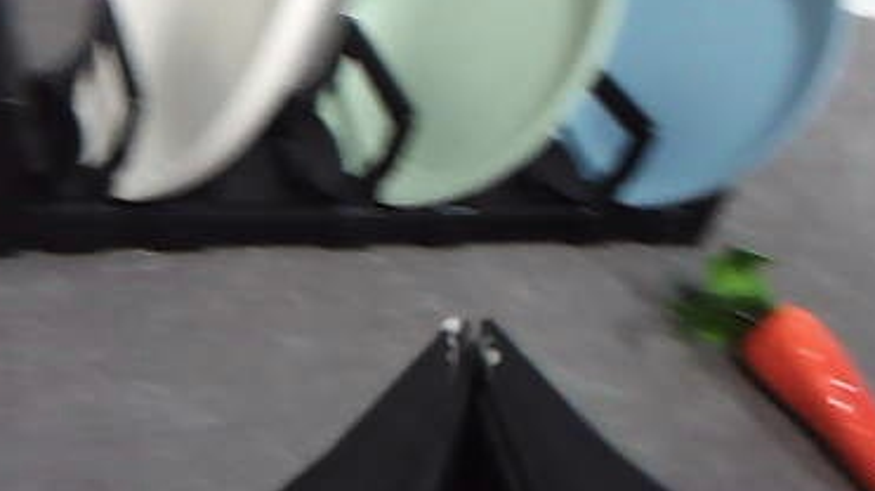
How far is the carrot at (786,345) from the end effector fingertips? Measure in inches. 17.1 in
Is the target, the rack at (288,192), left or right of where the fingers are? Left
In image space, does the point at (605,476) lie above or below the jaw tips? Below
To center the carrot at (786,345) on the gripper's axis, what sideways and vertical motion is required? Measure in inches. 6.2 in to the right; 8.3 in down
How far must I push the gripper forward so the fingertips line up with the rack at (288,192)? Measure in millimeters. 388 mm
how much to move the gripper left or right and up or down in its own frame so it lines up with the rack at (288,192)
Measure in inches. 3.6 in to the left; 5.7 in down
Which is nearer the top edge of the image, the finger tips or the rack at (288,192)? The rack at (288,192)
